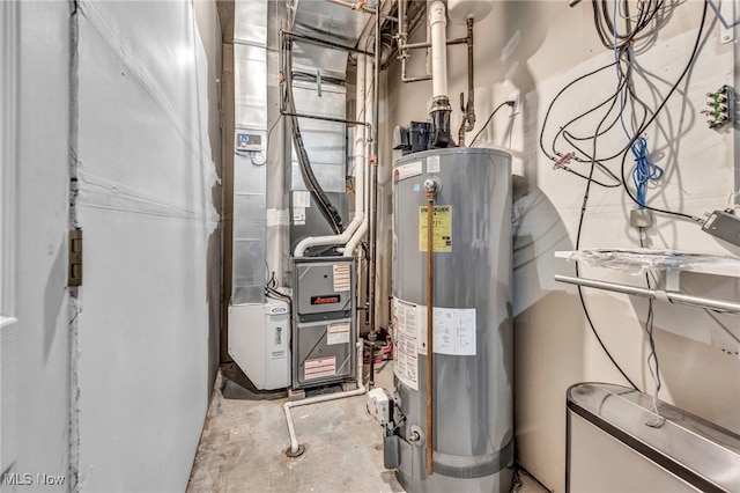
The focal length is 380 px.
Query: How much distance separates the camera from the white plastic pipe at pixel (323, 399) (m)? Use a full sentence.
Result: The white plastic pipe at pixel (323, 399) has a depth from the camera of 2.01 meters.
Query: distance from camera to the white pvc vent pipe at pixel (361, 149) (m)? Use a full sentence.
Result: Seen from the camera, the white pvc vent pipe at pixel (361, 149) lies at a depth of 2.40 meters.
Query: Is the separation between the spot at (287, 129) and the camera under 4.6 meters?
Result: Yes.
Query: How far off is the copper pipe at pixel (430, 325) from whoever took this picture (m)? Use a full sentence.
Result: Measured from the camera, the copper pipe at pixel (430, 325) is 1.32 meters away.
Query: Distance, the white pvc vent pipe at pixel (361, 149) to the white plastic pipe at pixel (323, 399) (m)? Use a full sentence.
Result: In the real scene, the white pvc vent pipe at pixel (361, 149) and the white plastic pipe at pixel (323, 399) are separated by 1.50 meters, point to point.
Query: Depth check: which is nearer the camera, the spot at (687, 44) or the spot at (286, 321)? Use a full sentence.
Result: Comparing the spot at (687, 44) and the spot at (286, 321), the smaller distance from the camera belongs to the spot at (687, 44).
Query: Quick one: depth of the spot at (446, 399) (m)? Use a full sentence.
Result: The spot at (446, 399) appears at a camera distance of 1.34 meters.
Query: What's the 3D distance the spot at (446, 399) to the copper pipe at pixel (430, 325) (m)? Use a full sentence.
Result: From the spot at (446, 399) to the copper pipe at pixel (430, 325) it is 0.27 meters.
